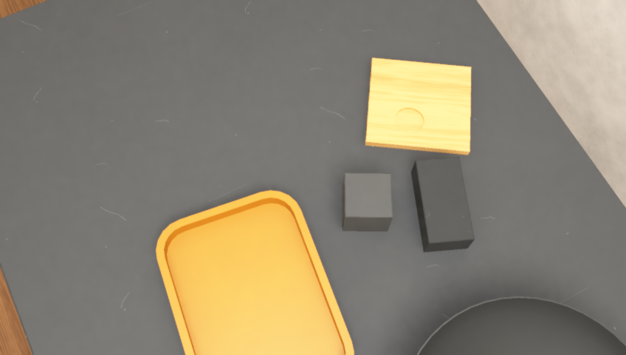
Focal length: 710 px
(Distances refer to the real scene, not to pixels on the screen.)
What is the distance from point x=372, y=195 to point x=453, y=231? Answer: Approximately 81 millimetres.
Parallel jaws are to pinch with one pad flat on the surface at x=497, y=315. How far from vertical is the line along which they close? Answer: Approximately 52°.
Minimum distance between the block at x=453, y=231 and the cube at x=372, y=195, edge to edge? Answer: Approximately 27 millimetres.
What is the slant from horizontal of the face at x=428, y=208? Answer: Approximately 0°.
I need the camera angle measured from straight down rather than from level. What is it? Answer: Approximately 22°.
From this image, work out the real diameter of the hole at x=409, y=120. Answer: Approximately 30 millimetres.
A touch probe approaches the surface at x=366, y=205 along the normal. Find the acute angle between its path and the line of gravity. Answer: Approximately 0°.
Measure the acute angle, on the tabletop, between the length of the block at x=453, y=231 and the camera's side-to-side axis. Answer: Approximately 85°.
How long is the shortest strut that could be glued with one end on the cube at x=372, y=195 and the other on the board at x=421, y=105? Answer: Approximately 46 millimetres.
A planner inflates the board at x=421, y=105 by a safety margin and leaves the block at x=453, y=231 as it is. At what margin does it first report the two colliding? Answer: Approximately 17 millimetres.
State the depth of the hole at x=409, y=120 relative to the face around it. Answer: Approximately 3 millimetres.
